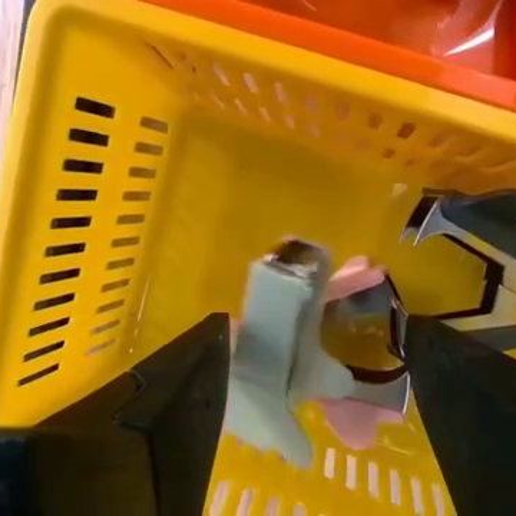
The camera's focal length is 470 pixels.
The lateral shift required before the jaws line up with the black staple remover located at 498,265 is 4.7 cm right.
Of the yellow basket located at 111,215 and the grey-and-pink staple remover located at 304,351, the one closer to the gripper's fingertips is the grey-and-pink staple remover.
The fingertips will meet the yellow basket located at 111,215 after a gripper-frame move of 5.5 cm left, 2.6 cm up and 1.9 cm forward.
